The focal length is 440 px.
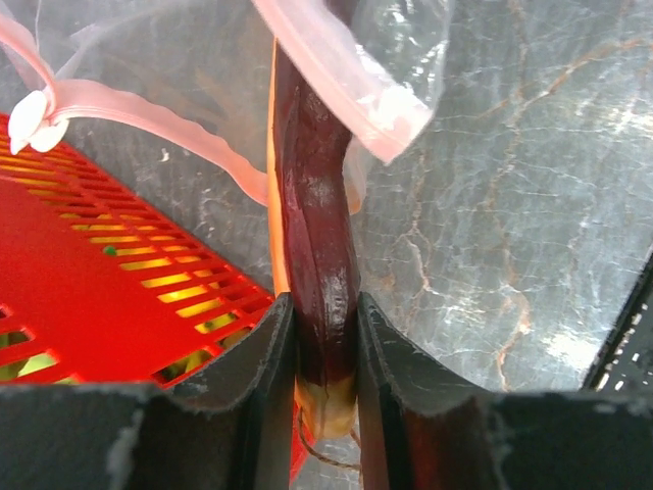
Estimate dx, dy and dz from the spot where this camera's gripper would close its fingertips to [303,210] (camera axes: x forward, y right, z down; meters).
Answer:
(-0.019, -0.007, -0.029)

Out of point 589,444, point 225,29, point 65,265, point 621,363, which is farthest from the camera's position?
point 225,29

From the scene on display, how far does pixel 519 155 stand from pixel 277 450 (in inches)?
9.24

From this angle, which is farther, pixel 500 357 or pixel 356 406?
pixel 500 357

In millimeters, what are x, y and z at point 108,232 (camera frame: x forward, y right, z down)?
(285, -140, -8)

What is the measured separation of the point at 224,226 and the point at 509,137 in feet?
0.720

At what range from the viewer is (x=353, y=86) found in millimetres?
121

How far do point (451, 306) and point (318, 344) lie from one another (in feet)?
0.608

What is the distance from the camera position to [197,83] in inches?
13.89

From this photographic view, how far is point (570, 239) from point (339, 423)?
0.199m

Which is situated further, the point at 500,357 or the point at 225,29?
the point at 225,29

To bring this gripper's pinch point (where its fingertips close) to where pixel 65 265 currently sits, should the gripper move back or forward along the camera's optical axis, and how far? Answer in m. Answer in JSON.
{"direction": "forward", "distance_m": 0.076}

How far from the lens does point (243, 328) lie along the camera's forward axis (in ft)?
0.872

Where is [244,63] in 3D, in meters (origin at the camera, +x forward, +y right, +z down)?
(0.334, -0.062, -0.137)

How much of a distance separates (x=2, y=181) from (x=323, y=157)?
9.66 inches

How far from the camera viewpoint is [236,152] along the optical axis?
0.345 m

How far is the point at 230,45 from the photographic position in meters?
0.337

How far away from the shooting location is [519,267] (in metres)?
0.272

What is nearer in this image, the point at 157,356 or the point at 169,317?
the point at 157,356

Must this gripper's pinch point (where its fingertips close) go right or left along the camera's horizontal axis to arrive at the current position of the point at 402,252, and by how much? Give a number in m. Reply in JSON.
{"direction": "right", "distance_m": 0.052}

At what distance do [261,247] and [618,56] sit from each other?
0.260 meters

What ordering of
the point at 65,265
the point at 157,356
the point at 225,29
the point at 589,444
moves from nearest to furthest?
the point at 589,444
the point at 157,356
the point at 65,265
the point at 225,29

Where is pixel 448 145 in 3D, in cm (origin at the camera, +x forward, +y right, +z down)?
(28.1, 7.8, -6.4)

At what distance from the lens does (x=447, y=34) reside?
0.899ft

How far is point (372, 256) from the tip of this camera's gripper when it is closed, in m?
0.164

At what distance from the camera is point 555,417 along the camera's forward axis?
1.26 inches

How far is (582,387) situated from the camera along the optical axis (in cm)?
26.5
